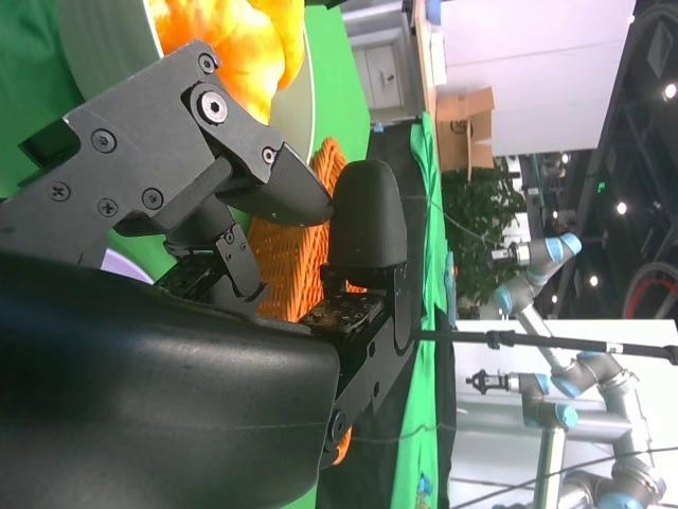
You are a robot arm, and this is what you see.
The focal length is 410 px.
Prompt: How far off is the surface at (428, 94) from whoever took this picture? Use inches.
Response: 82.3 inches

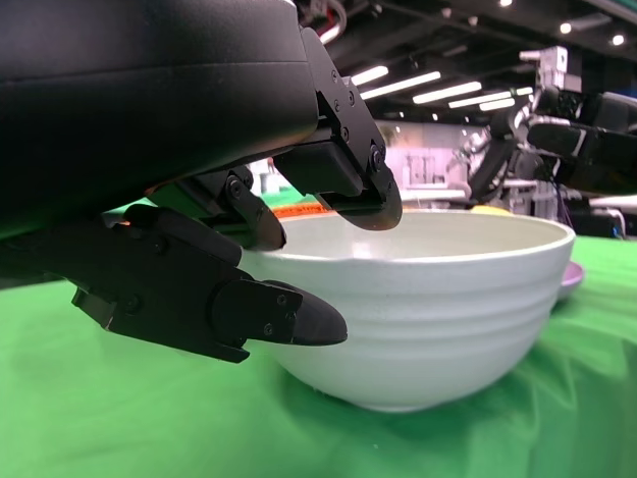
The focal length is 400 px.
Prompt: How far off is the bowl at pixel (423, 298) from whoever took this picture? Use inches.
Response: 6.1 inches

